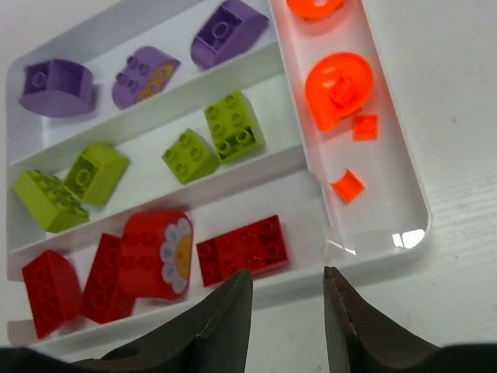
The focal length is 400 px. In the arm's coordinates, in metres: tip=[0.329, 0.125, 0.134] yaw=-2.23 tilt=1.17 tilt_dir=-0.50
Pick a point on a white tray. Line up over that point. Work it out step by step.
White tray: at (369, 233)
Spot straight below the gripper: (355, 299)
Offset right in the picture ≈ 0.012 m
Offset up in the picture ≈ 0.042 m
Picture right, in the arm's axes = (cos(yaw), sin(yaw)) = (cos(-2.23), sin(-2.23)) = (-0.612, -0.790)
Picture up, in the arm's axes = (-sin(yaw), cos(yaw)) = (0.790, -0.612)
Move = offset right · picture right + offset up · picture up = 0.012 · (-0.612, -0.790) + 0.042 · (0.790, -0.612) = (0.026, -0.035) m
Target = tip + move = (0.329, 0.125) + (0.026, -0.035) = (0.355, 0.090) m
Distance to move = √(0.026² + (-0.035)²) = 0.044 m
Lined up before moving (within 0.02 m)? 0.044 ≥ 0.02, so no
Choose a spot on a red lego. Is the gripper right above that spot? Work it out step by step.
Red lego: at (51, 278)
Spot straight below the gripper: (355, 299)
Offset right in the picture ≈ -0.238 m
Offset up in the picture ≈ 0.022 m
Picture right, in the arm's axes = (cos(yaw), sin(yaw)) = (cos(-2.23), sin(-2.23)) = (-0.612, -0.790)
Picture up, in the arm's axes = (-sin(yaw), cos(yaw)) = (0.790, -0.612)
Move = offset right · picture right + offset up · picture up = -0.238 · (-0.612, -0.790) + 0.022 · (0.790, -0.612) = (0.163, 0.175) m
Target = tip + move = (0.329, 0.125) + (0.163, 0.175) = (0.492, 0.300) m
Distance to move = √(0.163² + 0.175²) = 0.239 m
Lined up (within 0.02 m)? 0.239 ≥ 0.02, so no
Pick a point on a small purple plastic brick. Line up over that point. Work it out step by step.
Small purple plastic brick: at (149, 70)
Spot straight below the gripper: (355, 299)
Offset right in the picture ≈ -0.153 m
Offset up in the picture ≈ 0.186 m
Picture right, in the arm's axes = (cos(yaw), sin(yaw)) = (cos(-2.23), sin(-2.23)) = (-0.612, -0.790)
Picture up, in the arm's axes = (-sin(yaw), cos(yaw)) = (0.790, -0.612)
Move = offset right · picture right + offset up · picture up = -0.153 · (-0.612, -0.790) + 0.186 · (0.790, -0.612) = (0.241, 0.007) m
Target = tip + move = (0.329, 0.125) + (0.241, 0.007) = (0.570, 0.132) m
Distance to move = √(0.241² + 0.007²) = 0.241 m
Lined up before moving (within 0.02 m)? 0.241 ≥ 0.02, so no
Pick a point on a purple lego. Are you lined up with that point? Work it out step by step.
Purple lego: at (235, 25)
Spot straight below the gripper: (355, 299)
Offset right in the picture ≈ -0.079 m
Offset up in the picture ≈ 0.211 m
Picture right, in the arm's axes = (cos(yaw), sin(yaw)) = (cos(-2.23), sin(-2.23)) = (-0.612, -0.790)
Picture up, in the arm's axes = (-sin(yaw), cos(yaw)) = (0.790, -0.612)
Move = offset right · picture right + offset up · picture up = -0.079 · (-0.612, -0.790) + 0.211 · (0.790, -0.612) = (0.215, -0.067) m
Target = tip + move = (0.329, 0.125) + (0.215, -0.067) = (0.544, 0.058) m
Distance to move = √(0.215² + (-0.067)²) = 0.225 m
Lined up (within 0.02 m)? 0.225 ≥ 0.02, so no
